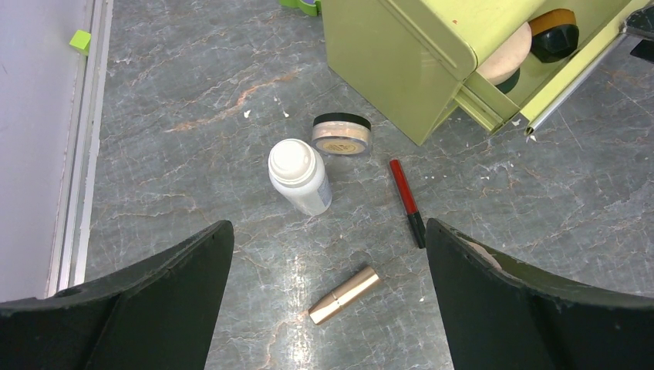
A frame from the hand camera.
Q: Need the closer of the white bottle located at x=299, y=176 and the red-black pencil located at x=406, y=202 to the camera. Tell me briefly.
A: Closer: the white bottle
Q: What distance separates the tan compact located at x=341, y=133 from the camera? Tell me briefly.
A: 32.6 cm, roughly.
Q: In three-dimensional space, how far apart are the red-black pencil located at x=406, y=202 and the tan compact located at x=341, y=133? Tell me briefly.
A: approx 10.4 cm
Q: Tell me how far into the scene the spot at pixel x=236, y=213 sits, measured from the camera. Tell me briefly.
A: 37.6 cm.
